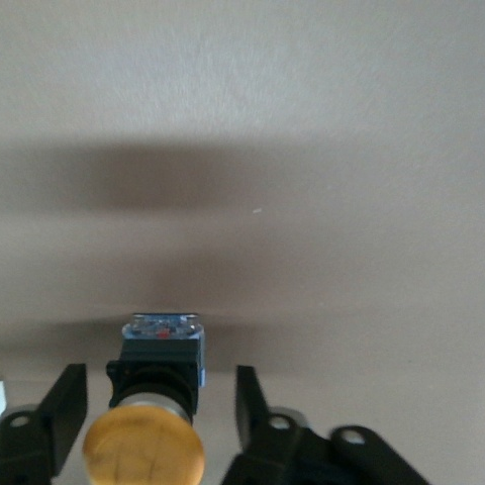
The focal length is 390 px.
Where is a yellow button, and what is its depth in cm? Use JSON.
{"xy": [138, 445], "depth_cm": 11.6}
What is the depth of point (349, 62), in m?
0.161
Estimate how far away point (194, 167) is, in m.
0.172
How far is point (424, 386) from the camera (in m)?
0.201
